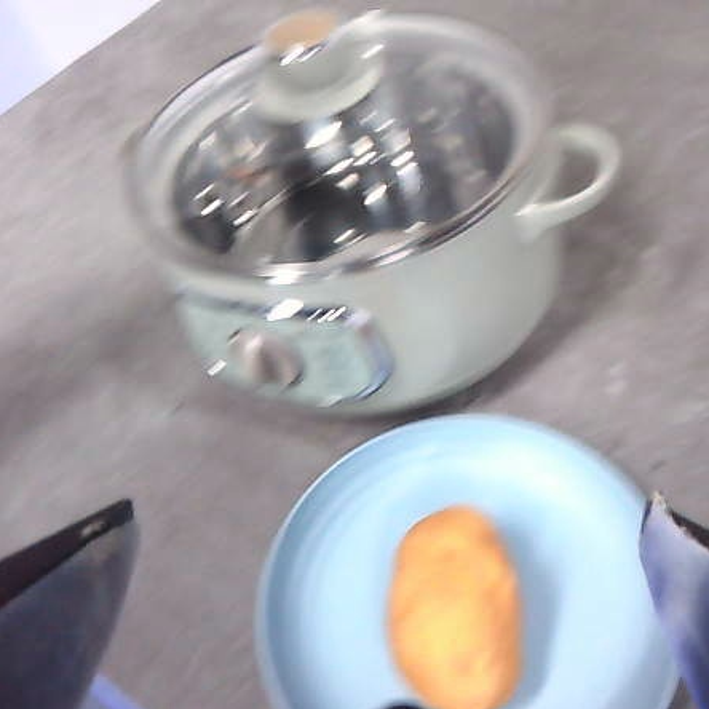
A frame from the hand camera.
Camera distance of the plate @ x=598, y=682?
32.9cm

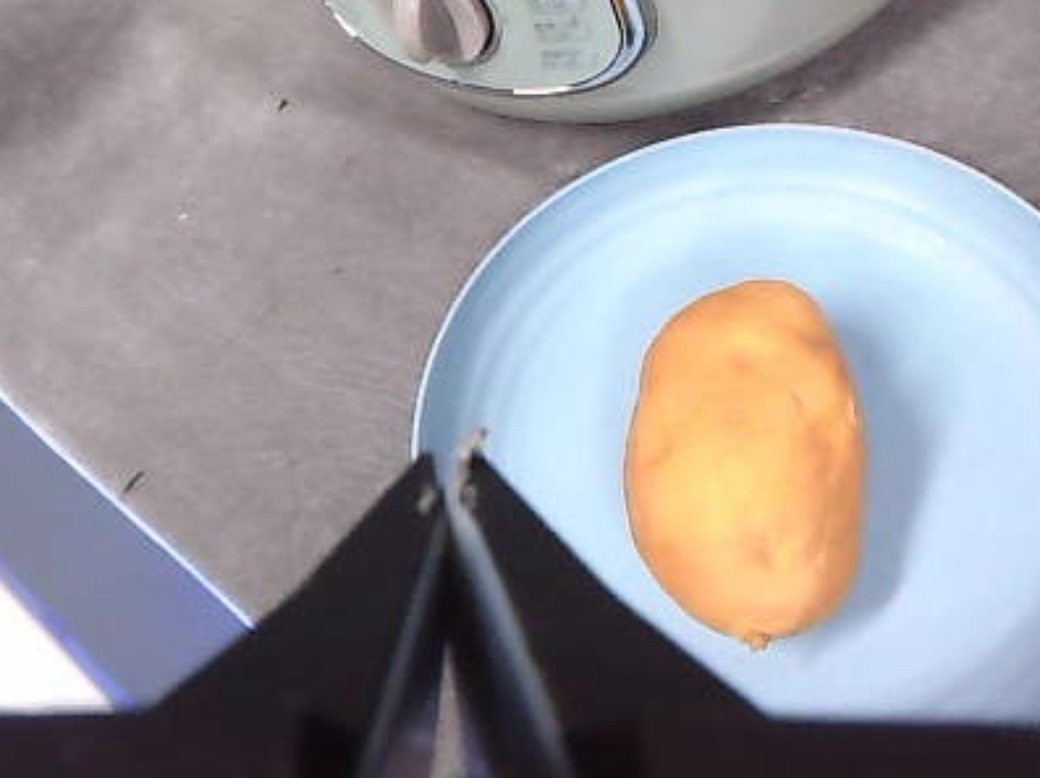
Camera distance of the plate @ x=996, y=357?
33.7cm

